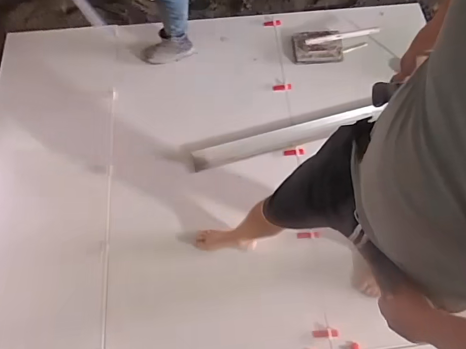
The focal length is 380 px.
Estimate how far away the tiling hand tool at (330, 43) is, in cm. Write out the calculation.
Opposite edges: (291, 36), (380, 30)
Real size across the view: about 41.1 cm
Apparent size = sqrt((380 - 291)^2 + (36 - 30)^2) = 89 px
Depth = focal length * real size / apparent size = 380 * 41.1 / 89 = 175.5 cm
